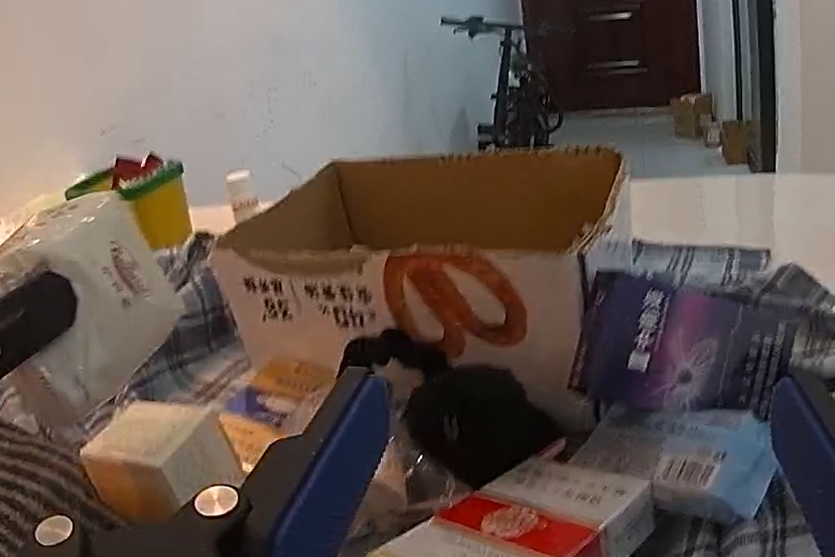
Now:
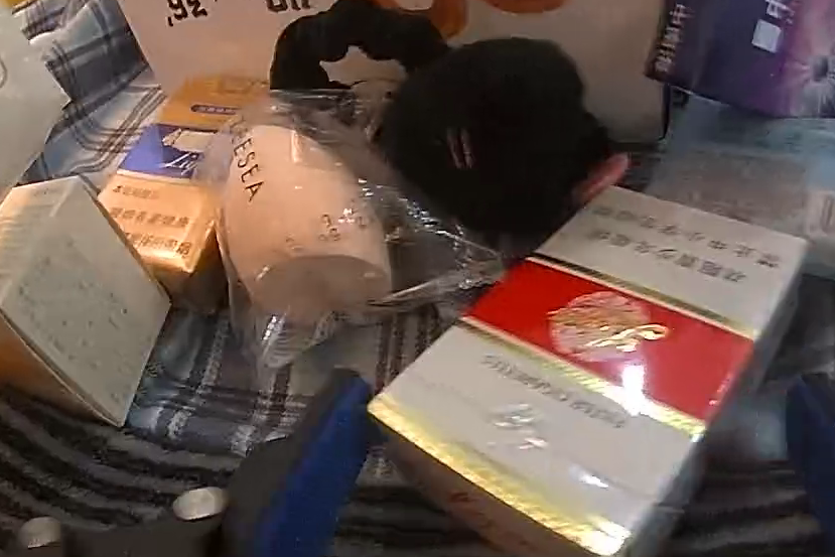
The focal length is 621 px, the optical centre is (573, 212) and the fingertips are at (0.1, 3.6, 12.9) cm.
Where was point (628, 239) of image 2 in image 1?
[535, 483]
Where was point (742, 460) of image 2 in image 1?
out of view
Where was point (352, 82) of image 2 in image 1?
[390, 380]
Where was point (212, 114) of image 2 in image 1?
[292, 388]
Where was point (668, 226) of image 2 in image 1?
[562, 477]
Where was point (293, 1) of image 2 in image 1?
[353, 322]
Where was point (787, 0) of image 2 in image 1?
[652, 335]
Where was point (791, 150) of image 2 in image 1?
[659, 430]
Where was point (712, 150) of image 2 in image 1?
[614, 432]
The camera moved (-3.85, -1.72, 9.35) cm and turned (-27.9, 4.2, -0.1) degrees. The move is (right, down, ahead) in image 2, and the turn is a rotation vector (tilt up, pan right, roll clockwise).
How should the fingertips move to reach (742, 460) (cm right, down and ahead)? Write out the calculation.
Match in image 1: out of view, so can't triangulate
Depth: about 12.1 cm
Right of the camera: about 3.6 cm
Down from the camera: about 5.3 cm
From the fingertips = (right, down, depth) - fingertips = (3.6, 5.3, 12.1) - (0.1, 3.6, 12.9) = (3.5, 1.7, -0.8) cm
Between the fingers? maybe
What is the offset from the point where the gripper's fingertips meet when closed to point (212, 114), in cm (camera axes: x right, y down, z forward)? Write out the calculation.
Match in image 1: (292, 388)
Lens distortion: too large to triangulate
Depth: about 18.6 cm
Right of the camera: about -12.5 cm
Down from the camera: about -3.4 cm
From the fingertips = (right, down, depth) - fingertips = (-12.5, -3.4, 18.6) - (0.1, 3.6, 12.9) = (-12.6, -7.0, 5.7) cm
Between the fingers? no
